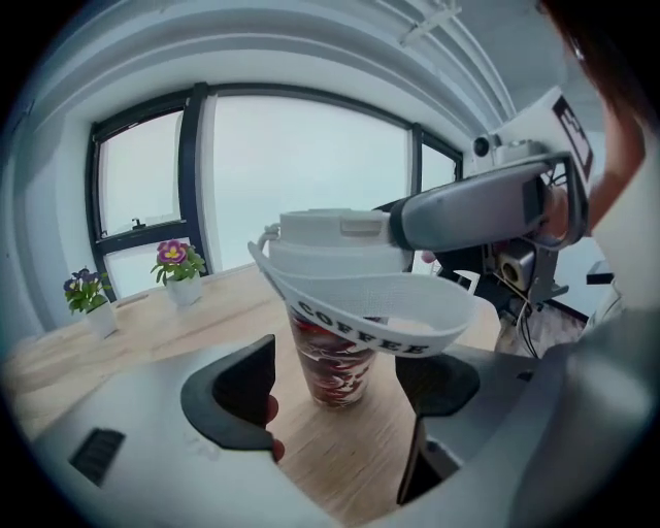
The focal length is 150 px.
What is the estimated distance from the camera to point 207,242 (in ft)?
2.66

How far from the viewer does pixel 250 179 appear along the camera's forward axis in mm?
818

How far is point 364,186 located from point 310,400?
4.103 ft

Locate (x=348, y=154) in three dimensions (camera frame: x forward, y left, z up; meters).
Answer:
(0.983, -0.112, 0.782)

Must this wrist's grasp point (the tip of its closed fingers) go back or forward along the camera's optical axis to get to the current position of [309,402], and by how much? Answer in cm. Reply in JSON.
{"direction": "forward", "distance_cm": 2.6}

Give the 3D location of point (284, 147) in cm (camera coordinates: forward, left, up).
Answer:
(82.5, 30.4, 72.3)

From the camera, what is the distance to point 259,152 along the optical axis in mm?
781

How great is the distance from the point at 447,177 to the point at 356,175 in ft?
4.17

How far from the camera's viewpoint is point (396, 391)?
5.72 inches

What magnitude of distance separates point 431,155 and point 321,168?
47.38 inches

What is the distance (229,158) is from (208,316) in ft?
3.11

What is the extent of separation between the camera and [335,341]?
81 millimetres

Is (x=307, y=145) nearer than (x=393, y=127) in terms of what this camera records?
Yes

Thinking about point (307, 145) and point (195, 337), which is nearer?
point (195, 337)

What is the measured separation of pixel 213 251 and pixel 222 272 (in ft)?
1.77

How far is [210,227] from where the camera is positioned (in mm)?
809

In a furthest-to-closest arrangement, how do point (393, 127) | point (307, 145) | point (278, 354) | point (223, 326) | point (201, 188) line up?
point (393, 127) → point (307, 145) → point (201, 188) → point (223, 326) → point (278, 354)

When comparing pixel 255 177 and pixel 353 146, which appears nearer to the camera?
pixel 255 177

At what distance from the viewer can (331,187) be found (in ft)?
3.35

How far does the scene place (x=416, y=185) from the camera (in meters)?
1.22

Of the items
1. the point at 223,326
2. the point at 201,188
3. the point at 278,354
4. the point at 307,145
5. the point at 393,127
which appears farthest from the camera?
the point at 393,127

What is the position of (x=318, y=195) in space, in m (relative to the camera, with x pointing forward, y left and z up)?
(1.006, 0.097, 0.459)

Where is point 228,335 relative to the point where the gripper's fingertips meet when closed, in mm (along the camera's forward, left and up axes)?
(109, 183, -69)

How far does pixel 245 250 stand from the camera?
943 millimetres

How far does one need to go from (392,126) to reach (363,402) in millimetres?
1663

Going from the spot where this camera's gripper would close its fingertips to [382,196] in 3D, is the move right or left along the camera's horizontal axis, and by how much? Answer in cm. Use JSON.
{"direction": "right", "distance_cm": 40.1}

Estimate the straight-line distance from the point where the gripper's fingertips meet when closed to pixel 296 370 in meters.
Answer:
0.12
